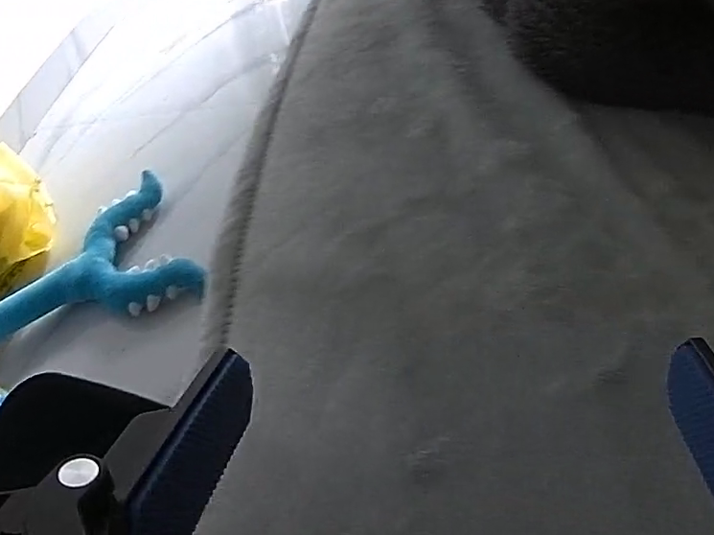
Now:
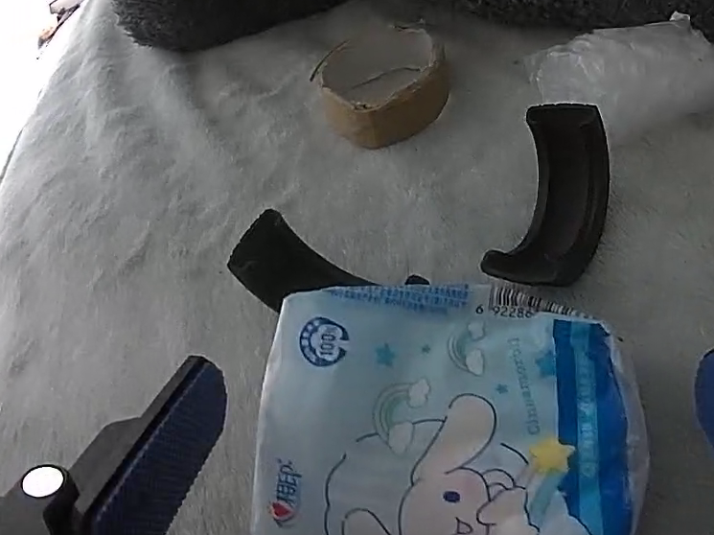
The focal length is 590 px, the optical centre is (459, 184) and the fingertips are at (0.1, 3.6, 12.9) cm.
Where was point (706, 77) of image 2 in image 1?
out of view
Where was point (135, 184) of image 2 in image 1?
[587, 269]
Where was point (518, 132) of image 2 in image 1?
out of view
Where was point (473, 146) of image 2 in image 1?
out of view
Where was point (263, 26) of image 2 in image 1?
[660, 105]
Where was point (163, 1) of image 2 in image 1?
[599, 44]
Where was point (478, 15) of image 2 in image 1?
out of view
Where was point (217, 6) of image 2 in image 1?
[642, 70]
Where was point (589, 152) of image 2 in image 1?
out of view
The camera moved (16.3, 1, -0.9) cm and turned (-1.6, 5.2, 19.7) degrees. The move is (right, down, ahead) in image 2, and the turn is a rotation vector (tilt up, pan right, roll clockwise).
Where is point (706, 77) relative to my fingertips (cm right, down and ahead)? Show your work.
In image 1: out of view, so can't triangulate
Estimated depth ≈ 16.7 cm
Right of the camera ≈ 7.6 cm
Down from the camera ≈ -3.3 cm
Offset = (right, down, depth) − fingertips = (7.6, -3.3, 16.7) − (0.1, 3.6, 12.9) = (7.5, -6.9, 3.8) cm
Between the fingers? no
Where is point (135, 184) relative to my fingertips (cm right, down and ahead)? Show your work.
In image 1: (587, 269)
Lens distortion: too large to triangulate
Estimated depth ≈ 21.3 cm
Right of the camera ≈ -13.1 cm
Down from the camera ≈ 0.0 cm
Offset = (right, down, depth) − fingertips = (-13.1, 0.0, 21.3) − (0.1, 3.6, 12.9) = (-13.2, -3.6, 8.4) cm
Between the fingers? no
